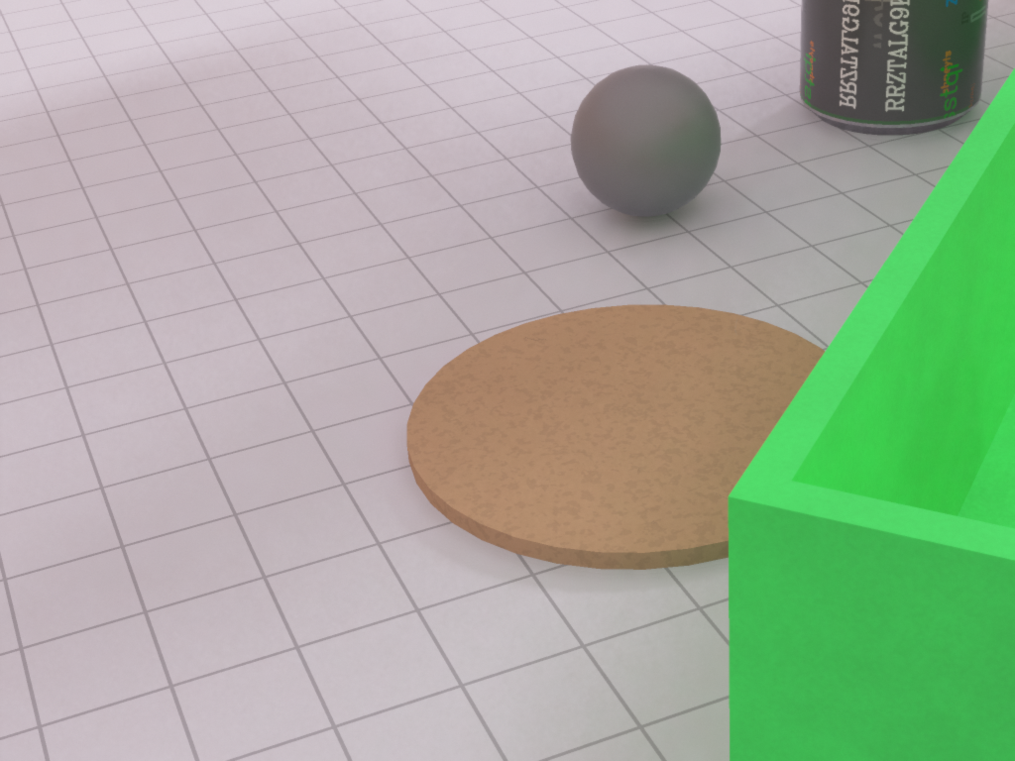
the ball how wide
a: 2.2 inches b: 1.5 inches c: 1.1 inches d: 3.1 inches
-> b: 1.5 inches
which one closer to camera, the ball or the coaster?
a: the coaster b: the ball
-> a: the coaster
